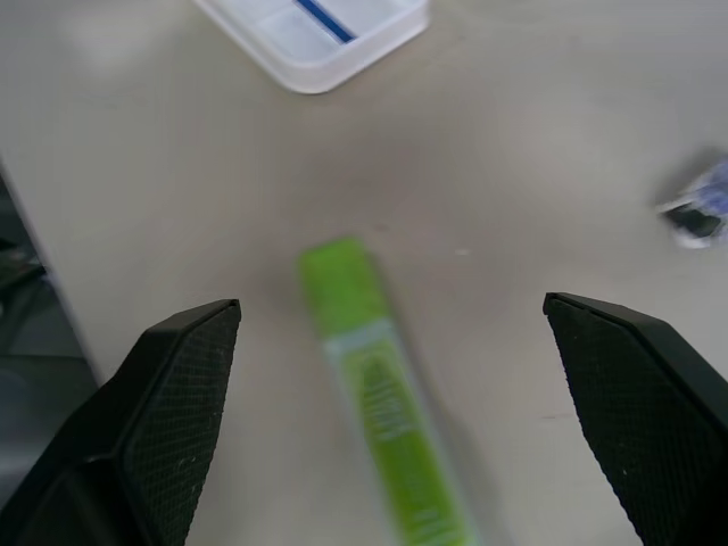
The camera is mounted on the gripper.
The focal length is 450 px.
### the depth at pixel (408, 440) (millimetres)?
approx. 147 mm

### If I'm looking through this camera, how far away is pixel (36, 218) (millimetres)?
approx. 195 mm

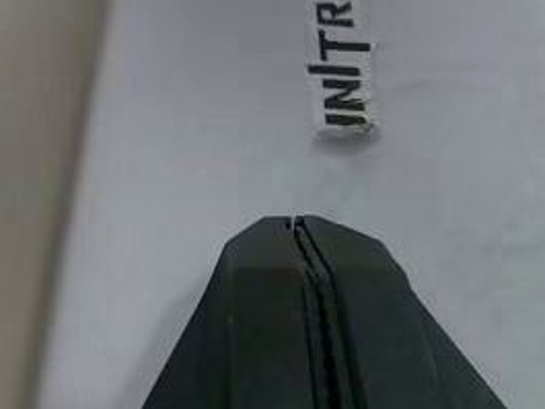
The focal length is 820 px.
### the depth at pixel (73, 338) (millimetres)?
approx. 102 mm

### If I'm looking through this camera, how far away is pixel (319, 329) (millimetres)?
approx. 69 mm

